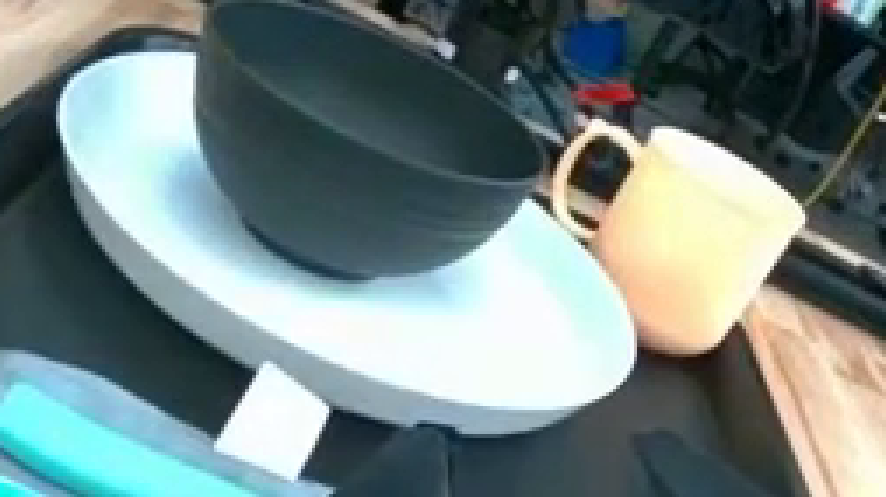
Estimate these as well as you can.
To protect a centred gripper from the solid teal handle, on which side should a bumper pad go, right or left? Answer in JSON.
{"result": "left"}
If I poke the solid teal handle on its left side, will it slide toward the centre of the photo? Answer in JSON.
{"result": "yes"}
